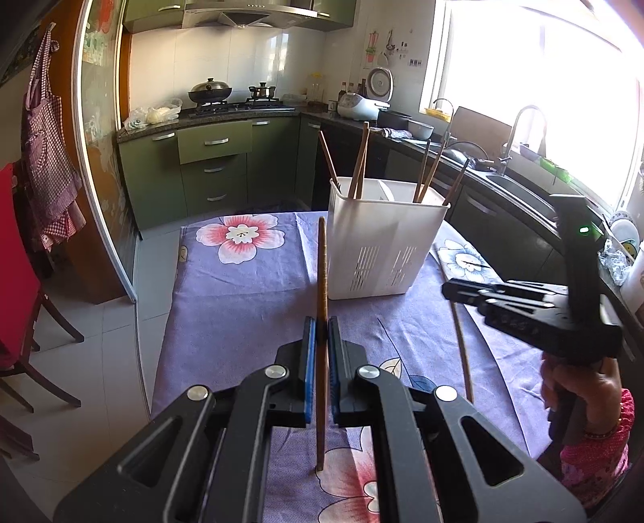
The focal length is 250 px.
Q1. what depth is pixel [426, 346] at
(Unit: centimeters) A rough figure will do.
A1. Approximately 30 centimeters.

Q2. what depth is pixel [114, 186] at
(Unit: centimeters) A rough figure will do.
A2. Approximately 100 centimeters.

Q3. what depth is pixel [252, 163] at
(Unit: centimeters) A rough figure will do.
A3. Approximately 160 centimeters.

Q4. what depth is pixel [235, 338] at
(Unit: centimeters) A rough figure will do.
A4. Approximately 28 centimeters.

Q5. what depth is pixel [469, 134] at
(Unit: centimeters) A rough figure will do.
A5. Approximately 106 centimeters.

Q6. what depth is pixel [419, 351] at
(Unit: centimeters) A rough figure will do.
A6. Approximately 29 centimeters.

